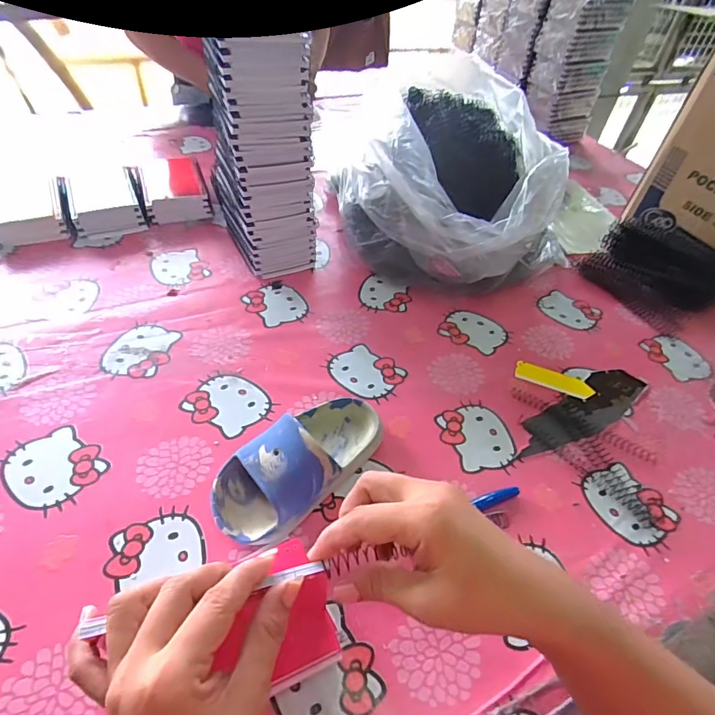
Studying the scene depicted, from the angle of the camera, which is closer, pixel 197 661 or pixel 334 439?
pixel 197 661

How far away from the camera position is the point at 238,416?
47.4cm

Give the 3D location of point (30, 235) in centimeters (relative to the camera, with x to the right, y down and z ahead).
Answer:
(-45.9, -17.1, 64.2)

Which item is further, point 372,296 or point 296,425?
point 372,296

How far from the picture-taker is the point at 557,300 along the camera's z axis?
65.4cm

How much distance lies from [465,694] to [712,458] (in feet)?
1.208

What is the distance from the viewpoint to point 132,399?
0.477 metres

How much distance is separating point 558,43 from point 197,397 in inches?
39.71

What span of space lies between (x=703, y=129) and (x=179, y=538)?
2.858ft

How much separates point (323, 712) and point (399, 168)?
0.521 m

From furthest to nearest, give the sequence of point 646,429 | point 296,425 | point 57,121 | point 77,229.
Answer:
point 57,121 → point 77,229 → point 646,429 → point 296,425

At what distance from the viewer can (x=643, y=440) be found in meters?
0.490

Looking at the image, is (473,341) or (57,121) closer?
(473,341)

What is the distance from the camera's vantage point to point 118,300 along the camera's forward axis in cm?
57.6

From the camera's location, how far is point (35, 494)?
400 millimetres

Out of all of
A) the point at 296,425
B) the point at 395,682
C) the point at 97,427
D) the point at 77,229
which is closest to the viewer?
the point at 395,682

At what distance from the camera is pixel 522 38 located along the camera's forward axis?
100.7 centimetres

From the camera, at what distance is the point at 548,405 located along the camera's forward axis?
51.4 centimetres

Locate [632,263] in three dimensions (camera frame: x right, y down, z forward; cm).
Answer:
(42.4, -14.6, 70.7)

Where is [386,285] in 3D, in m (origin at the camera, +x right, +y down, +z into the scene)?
(0.042, -0.102, 0.646)

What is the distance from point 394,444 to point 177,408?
227 mm

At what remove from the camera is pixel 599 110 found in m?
2.241

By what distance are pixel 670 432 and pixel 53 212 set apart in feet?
2.762
